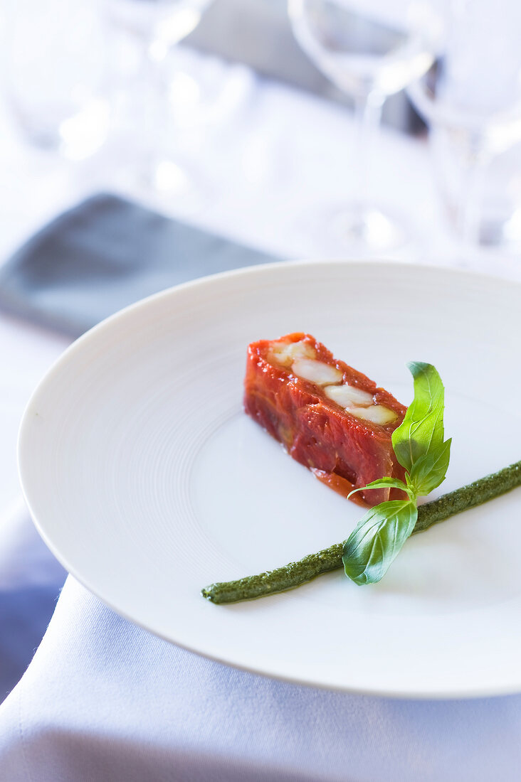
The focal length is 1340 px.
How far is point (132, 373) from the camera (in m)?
0.567
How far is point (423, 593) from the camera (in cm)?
47.8
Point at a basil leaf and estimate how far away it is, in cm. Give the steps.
Location: (420, 417)
Edges: (410, 471), (432, 365)
Apparent size = sqrt((432 - 410)**2 + (471 - 365)**2) = 108 px
Physical size ~ 4.0 cm
Distance from the camera = focal length * physical size / apparent size = 1340 * 4.0 / 108 = 49.6 cm
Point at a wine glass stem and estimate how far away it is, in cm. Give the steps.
Location: (364, 146)
Edges: (359, 219), (369, 92)
Apparent size = sqrt((369 - 359)**2 + (219 - 92)**2) = 127 px
Physical size ~ 7.6 cm
Distance from the camera = focal length * physical size / apparent size = 1340 * 7.6 / 127 = 80.2 cm
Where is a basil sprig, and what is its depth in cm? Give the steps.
Location: (418, 483)
Edges: (363, 584), (440, 377)
Apparent size = sqrt((440 - 363)**2 + (584 - 377)**2) = 221 px
Physical size ~ 8.0 cm
Distance from the camera = focal length * physical size / apparent size = 1340 * 8.0 / 221 = 48.5 cm
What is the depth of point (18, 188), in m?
0.834
